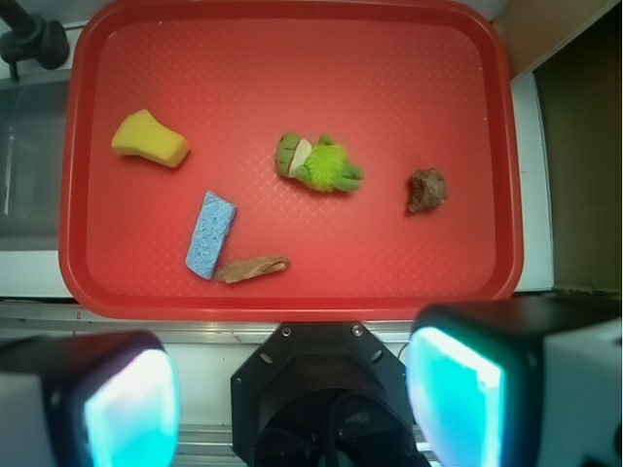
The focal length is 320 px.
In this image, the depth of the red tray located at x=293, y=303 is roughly twenty-seven centimetres.
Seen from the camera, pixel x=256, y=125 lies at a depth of twenty-nine centimetres.
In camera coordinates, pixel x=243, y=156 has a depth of twenty-nine centimetres.
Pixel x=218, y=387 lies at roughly twenty-eight centimetres from the camera.
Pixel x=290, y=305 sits twenty-seven centimetres from the camera.
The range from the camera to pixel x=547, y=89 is twenty-nine centimetres.
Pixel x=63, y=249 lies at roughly twenty-seven centimetres from the camera.
